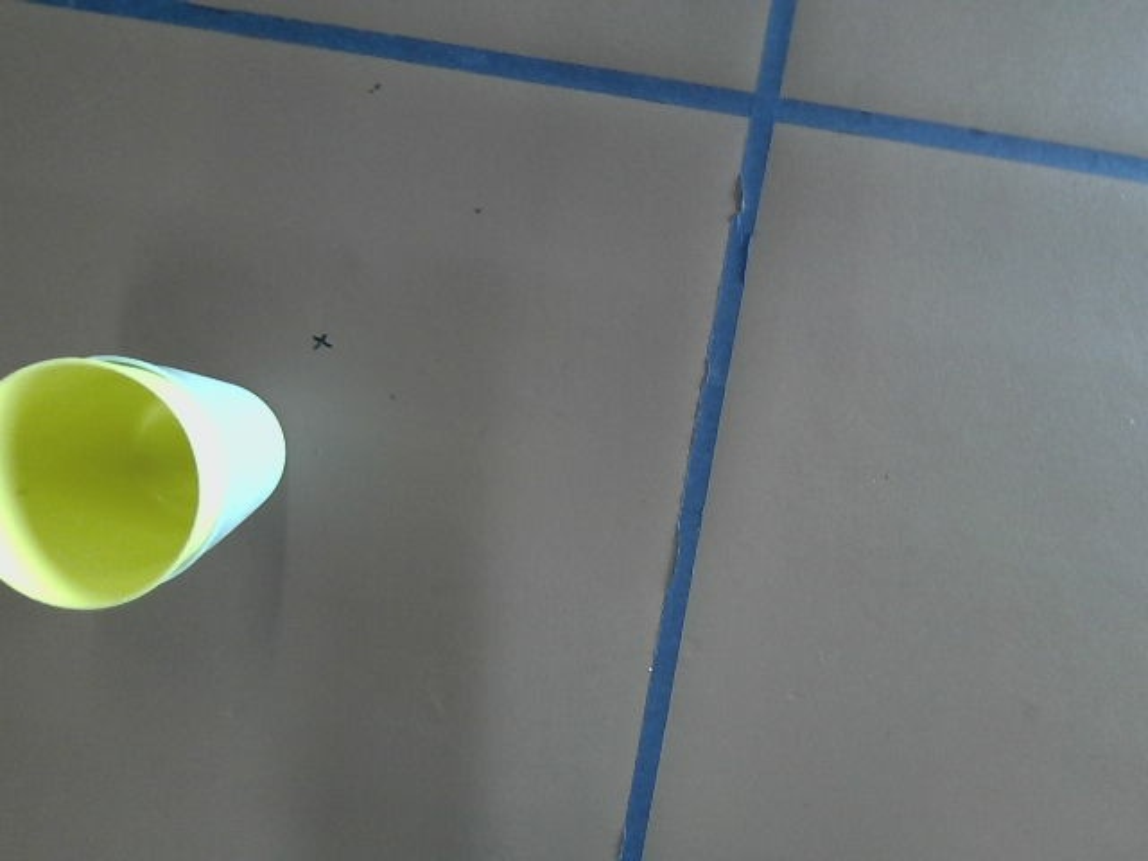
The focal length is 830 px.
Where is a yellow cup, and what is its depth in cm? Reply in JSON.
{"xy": [133, 461], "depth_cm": 33.6}
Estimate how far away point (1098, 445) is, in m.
0.35
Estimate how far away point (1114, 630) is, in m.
0.36
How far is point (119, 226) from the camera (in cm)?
34.4
